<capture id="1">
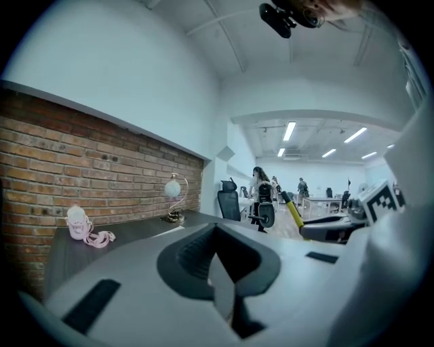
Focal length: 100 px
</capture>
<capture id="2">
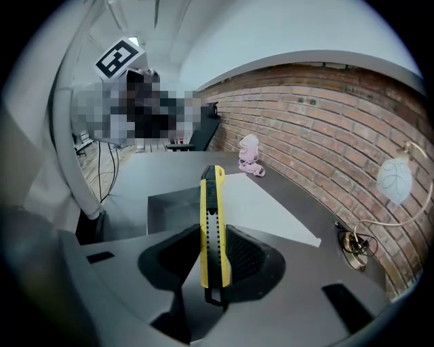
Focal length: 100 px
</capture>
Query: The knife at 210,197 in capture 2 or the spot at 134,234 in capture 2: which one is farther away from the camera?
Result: the spot at 134,234 in capture 2
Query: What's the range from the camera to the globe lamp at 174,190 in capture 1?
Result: about 0.77 m
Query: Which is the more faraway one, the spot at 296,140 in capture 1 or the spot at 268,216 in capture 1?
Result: the spot at 296,140 in capture 1
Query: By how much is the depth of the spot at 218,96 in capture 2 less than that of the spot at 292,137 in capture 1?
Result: 2.46 m
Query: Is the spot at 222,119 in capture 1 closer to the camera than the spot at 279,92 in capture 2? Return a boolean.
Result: false
